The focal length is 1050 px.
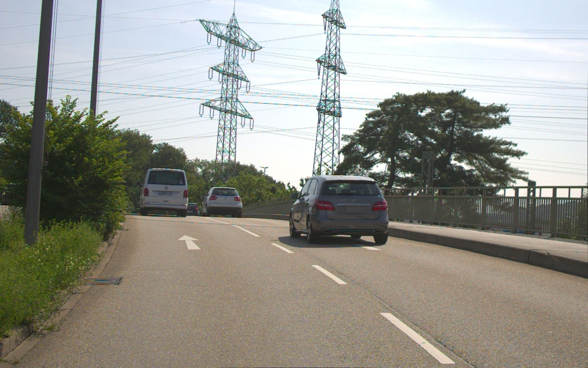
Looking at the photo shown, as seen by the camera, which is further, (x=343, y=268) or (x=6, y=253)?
(x=343, y=268)

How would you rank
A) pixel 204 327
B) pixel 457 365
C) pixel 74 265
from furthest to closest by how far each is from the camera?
pixel 74 265 → pixel 204 327 → pixel 457 365

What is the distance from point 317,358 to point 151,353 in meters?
1.42

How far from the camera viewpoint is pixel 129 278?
15.3 meters

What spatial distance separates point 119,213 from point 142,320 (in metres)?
11.3

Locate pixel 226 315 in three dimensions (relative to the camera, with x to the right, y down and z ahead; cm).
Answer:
(-71, 145, 1135)

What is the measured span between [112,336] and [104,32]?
23.3 metres

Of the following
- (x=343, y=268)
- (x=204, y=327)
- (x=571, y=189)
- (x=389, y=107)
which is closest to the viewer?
(x=204, y=327)

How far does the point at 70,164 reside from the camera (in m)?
21.3

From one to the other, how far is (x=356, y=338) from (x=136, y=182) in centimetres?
1292

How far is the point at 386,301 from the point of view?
12.7 meters

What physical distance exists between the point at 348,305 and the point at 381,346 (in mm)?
2893

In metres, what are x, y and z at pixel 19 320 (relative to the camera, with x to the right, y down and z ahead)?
(-2.19, 1.12, 8.42)

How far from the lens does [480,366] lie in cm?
839

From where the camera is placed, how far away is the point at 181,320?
1112cm

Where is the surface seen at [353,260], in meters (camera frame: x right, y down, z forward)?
(1.09, 1.41, 18.64)

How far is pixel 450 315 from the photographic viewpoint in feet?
37.5

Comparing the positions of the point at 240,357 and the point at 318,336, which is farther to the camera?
the point at 318,336

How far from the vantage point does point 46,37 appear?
52.7ft

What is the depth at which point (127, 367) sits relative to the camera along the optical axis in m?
8.32

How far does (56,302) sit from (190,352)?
150cm

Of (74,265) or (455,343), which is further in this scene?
(74,265)

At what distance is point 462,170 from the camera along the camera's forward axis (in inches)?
2499
